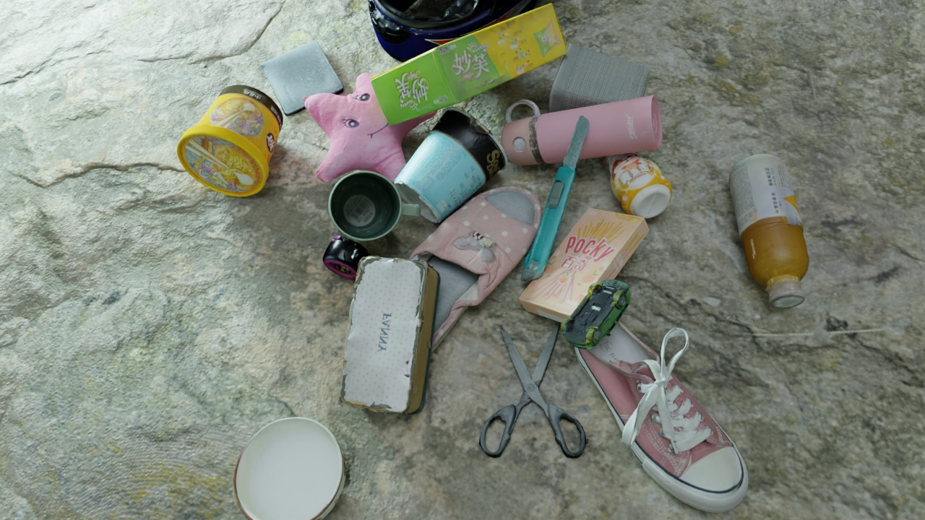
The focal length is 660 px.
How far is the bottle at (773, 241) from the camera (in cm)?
77.8
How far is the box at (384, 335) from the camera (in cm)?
73.5
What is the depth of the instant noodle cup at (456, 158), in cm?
85.1
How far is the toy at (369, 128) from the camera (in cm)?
90.8
